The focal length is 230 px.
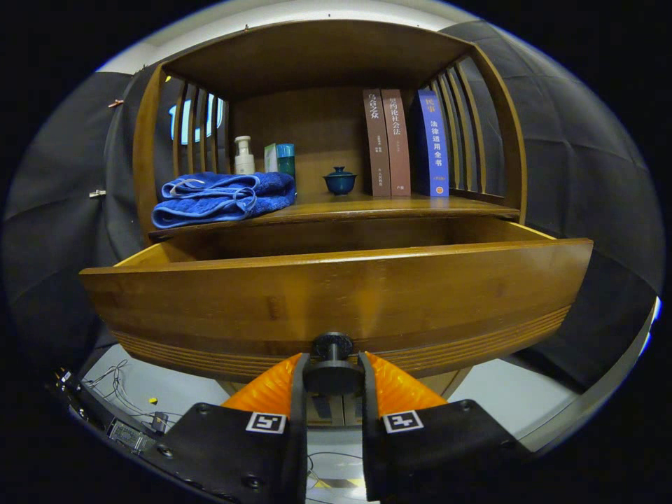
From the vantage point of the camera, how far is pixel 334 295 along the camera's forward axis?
13.9 centimetres

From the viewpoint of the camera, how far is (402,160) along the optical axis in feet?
1.295

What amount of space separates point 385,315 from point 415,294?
26 millimetres

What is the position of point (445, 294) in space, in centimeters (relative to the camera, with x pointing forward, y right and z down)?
(14.0, 7.4, 3.2)

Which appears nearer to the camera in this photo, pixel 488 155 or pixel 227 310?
pixel 227 310

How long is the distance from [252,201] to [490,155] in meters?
0.934

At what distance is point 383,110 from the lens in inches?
14.20

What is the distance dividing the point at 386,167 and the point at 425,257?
0.331m

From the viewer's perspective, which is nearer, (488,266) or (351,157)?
(488,266)

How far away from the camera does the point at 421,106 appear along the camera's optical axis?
0.335 meters

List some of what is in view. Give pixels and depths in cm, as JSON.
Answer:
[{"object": "drawer", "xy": [330, 297], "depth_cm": 14.0}]

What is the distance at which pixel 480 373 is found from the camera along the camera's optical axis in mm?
431

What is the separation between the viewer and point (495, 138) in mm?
659

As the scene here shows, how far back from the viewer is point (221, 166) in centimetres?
48.9

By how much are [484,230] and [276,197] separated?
12.51 inches

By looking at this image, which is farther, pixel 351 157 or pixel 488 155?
pixel 488 155

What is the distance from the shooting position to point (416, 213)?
0.807 feet

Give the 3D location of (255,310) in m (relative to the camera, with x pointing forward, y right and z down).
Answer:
(0.142, -0.054, 0.044)
